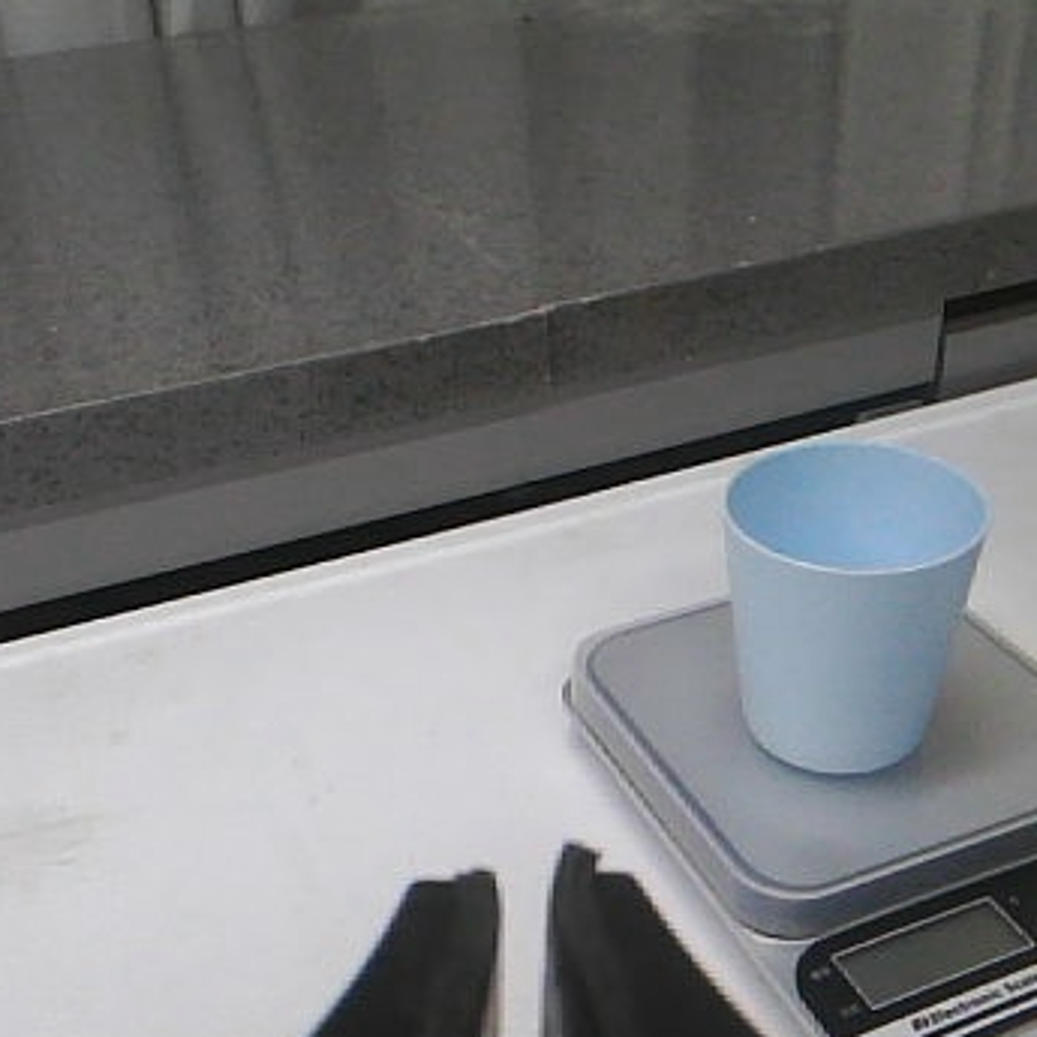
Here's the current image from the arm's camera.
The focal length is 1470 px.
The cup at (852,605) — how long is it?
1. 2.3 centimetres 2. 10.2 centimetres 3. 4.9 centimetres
2
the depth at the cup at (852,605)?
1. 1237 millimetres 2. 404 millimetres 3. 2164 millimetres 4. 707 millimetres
2
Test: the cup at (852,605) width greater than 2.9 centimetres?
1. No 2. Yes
2
